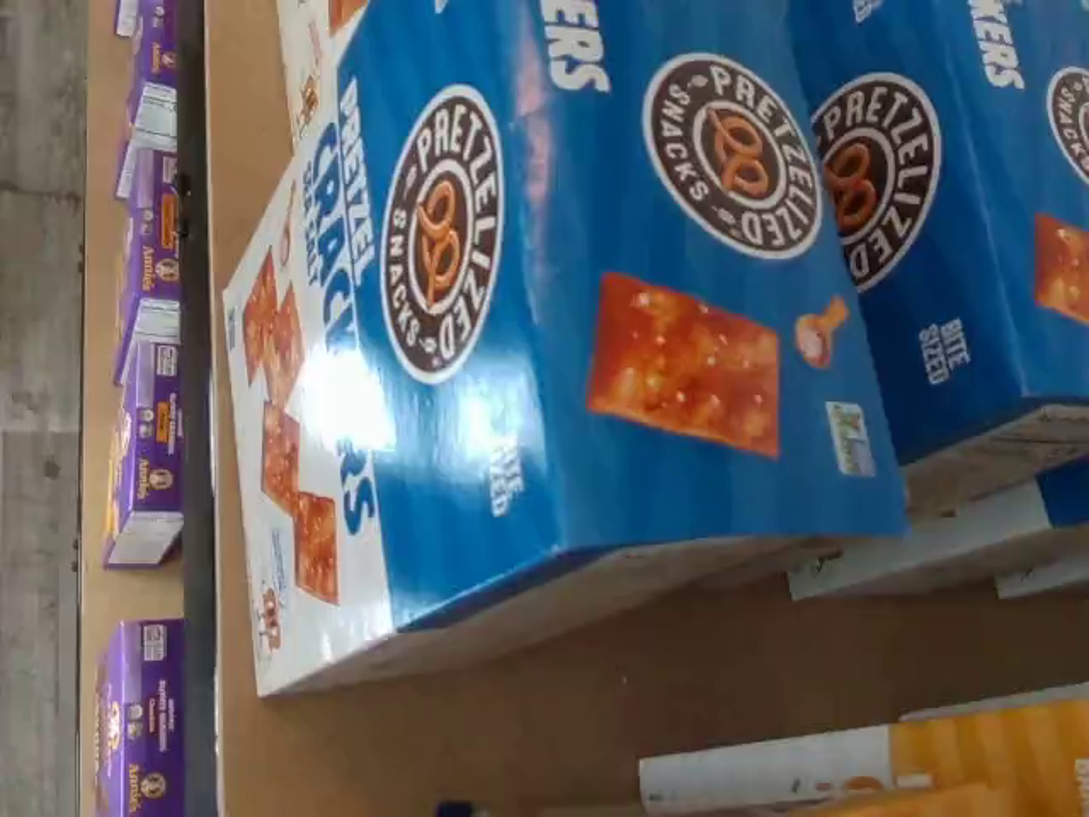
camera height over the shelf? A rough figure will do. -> 34 cm
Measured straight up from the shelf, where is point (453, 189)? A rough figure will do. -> 18 cm
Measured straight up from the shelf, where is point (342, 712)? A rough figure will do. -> 0 cm
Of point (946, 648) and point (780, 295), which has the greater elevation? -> point (780, 295)
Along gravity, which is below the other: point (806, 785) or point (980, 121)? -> point (806, 785)
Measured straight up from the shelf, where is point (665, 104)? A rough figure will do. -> 22 cm
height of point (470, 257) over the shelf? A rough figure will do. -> 19 cm
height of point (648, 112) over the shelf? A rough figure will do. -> 22 cm
